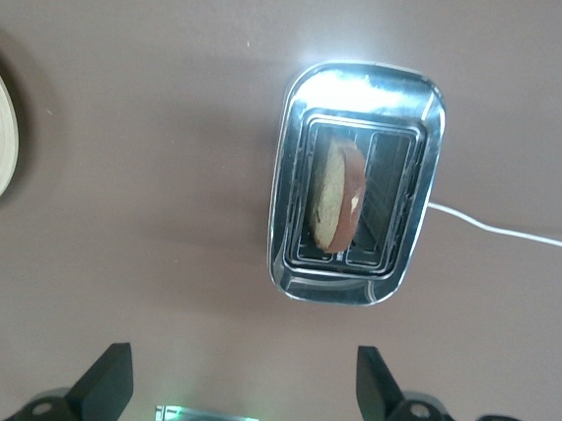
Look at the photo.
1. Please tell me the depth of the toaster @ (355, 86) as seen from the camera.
34.2 cm
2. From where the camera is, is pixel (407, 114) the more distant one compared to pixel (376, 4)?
no
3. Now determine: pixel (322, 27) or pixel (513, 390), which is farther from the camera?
pixel (513, 390)
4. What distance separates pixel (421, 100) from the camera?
34.6 cm
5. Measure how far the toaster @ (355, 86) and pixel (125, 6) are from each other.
33.6 cm
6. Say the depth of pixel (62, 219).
58.1 cm
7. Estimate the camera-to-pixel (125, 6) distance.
48.3 cm
